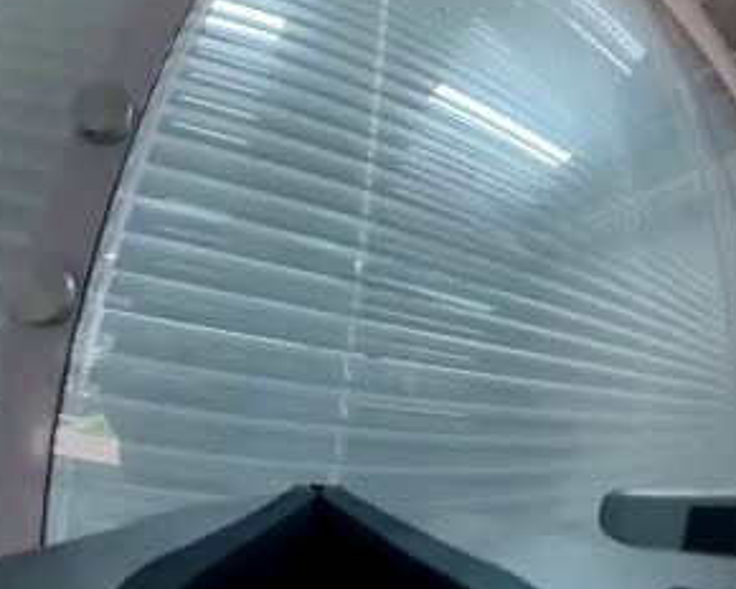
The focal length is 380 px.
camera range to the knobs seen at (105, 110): 16 centimetres
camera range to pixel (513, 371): 27 centimetres
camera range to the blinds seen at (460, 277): 26 centimetres
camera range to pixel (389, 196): 25 centimetres
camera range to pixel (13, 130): 14 centimetres
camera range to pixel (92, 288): 15 centimetres
